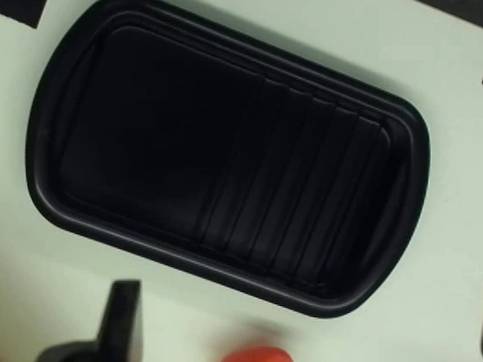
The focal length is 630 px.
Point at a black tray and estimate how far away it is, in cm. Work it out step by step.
Pixel: (224, 159)
Opposite edges: (39, 85), (411, 234)
Span in the image = √((411 − 39)² + (234 − 85)²) = 401 px
True span ≈ 25.6 cm
Distance from the camera = focal length × true span ÷ span in the image = 630 × 25.6 ÷ 401 = 40.2 cm
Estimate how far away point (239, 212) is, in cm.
42.5
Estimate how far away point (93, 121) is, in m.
0.41
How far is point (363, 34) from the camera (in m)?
0.42
